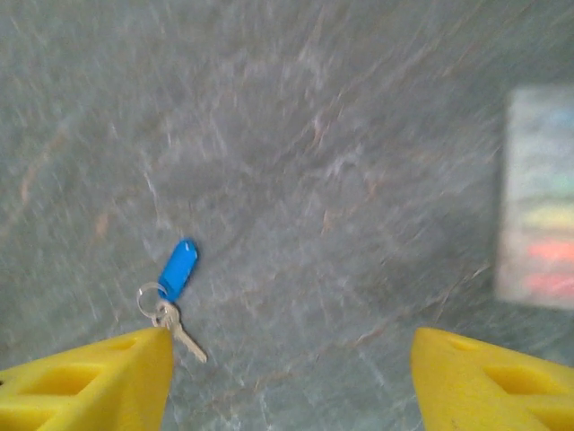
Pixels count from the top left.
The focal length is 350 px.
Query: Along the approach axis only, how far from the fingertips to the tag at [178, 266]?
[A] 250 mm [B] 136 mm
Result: [B]
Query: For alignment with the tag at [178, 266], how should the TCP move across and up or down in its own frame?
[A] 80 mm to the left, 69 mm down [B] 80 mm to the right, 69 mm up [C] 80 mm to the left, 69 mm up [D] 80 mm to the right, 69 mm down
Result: [A]
